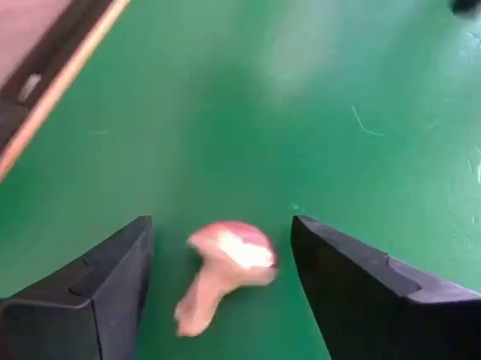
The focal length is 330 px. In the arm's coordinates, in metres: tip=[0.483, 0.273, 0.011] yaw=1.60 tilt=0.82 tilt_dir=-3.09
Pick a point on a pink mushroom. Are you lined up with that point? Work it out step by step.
Pink mushroom: pixel (225, 262)
Where the gripper would land if it went straight down: (230, 235)
Error right in the image ~ -0.002 m
Error up in the image ~ -0.011 m
Image right, in the arm's axes = (cos(yaw), sin(yaw)) = (cos(1.60), sin(1.60)) = (-0.029, 1.000)
Image up, in the arm's axes = (-sin(yaw), cos(yaw)) = (-1.000, -0.029)
Move = error right * image right + error up * image up = -0.002 * (-0.029, 1.000) + (-0.011) * (-1.000, -0.029) = (0.011, -0.002) m
New position = tip + move = (0.483, 0.273) + (0.011, -0.002) = (0.494, 0.271) m
Distance to move = sqrt(0.011**2 + (-0.002)**2) = 0.011 m
Lined up (within 0.02 m)? 0.011 < 0.02, so yes
